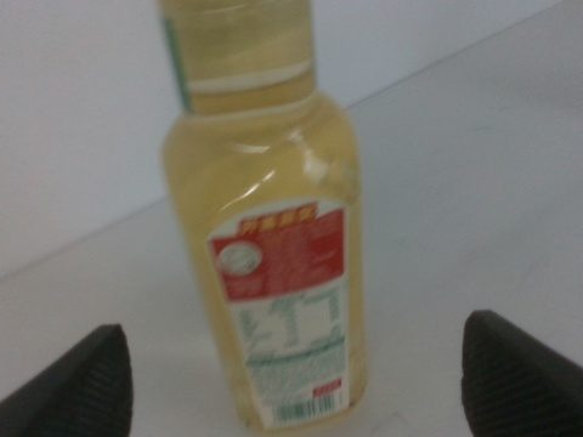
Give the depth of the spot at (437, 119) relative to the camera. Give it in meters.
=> 0.433
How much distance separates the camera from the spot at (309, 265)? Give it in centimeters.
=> 16.8
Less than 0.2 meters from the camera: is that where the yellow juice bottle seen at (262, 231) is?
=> Yes
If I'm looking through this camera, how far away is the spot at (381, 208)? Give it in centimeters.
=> 35.6
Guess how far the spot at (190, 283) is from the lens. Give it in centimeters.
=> 32.4
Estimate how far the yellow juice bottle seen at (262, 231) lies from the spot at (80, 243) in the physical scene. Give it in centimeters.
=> 24.6
